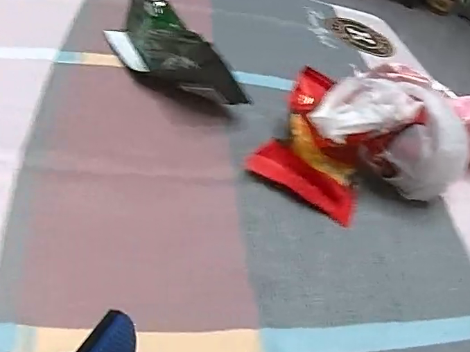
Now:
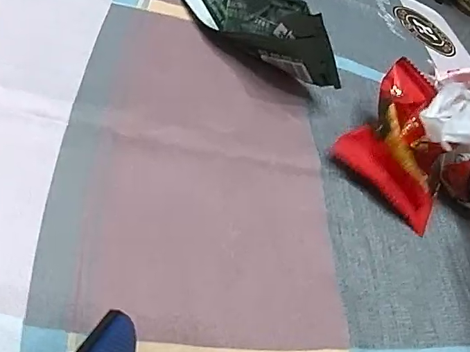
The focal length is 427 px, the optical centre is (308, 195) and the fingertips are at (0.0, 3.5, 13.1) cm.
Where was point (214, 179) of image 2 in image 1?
[138, 197]
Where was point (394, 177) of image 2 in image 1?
[307, 176]
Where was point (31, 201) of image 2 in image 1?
out of view
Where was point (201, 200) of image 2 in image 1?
[125, 215]
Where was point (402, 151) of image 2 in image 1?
[312, 152]
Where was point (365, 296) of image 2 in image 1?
[276, 282]
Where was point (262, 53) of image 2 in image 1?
[182, 85]
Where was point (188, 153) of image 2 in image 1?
[114, 178]
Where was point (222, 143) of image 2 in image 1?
[144, 166]
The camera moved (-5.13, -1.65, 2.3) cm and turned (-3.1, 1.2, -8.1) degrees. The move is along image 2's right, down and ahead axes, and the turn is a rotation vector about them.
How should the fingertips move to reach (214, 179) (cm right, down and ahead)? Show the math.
In image 1: (138, 197)
Lens distortion: too large to triangulate
Depth by eye ≈ 18.5 cm
Right of the camera = (x - centre x) × depth / focal length = (214 - 308) × 18.5 / 427 = -4.1 cm
Down from the camera = (y - centre y) × depth / focal length = (179 - 195) × 18.5 / 427 = -0.7 cm
From the fingertips = (right, down, depth) - fingertips = (-4.1, -0.7, 18.5) - (0.0, 3.5, 13.1) = (-4.1, -4.2, 5.4) cm
Is that point where the fingertips would close? no
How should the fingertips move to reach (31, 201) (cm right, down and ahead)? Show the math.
In image 1: out of view, so can't triangulate
Depth by eye ≈ 13.6 cm
Right of the camera ≈ -10.4 cm
Down from the camera ≈ 0.3 cm
From the fingertips = (right, down, depth) - fingertips = (-10.4, 0.3, 13.6) - (0.0, 3.5, 13.1) = (-10.4, -3.2, 0.5) cm
Is that point where the fingertips would close? no
